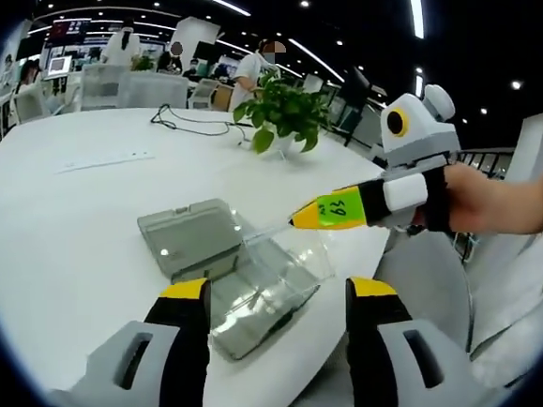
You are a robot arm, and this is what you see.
How far does the surface at (174,238) lie from the point of view of this shot?
Answer:
9.9 inches
How far does the surface at (209,85) lie from the point of view of this shot?
Answer:
96.0 inches
How far does the surface at (259,107) lie from the point of view of this shot?
Answer:
24.2 inches
How far does the surface at (263,222) lie from the point of view of this shot?
Answer:
15.5 inches
How far does the surface at (223,101) lie from the point of view of this shot?
Answer:
164.7 inches
How far does the surface at (233,172) lie from the point of view of this shot?
Answer:
20.9 inches
Under 30 inches from the camera, the surface at (205,183)? (yes/no)
Answer:
Yes
What is the true 3D distance from the surface at (233,172) to the surface at (205,183)?
Answer:
4.4 inches
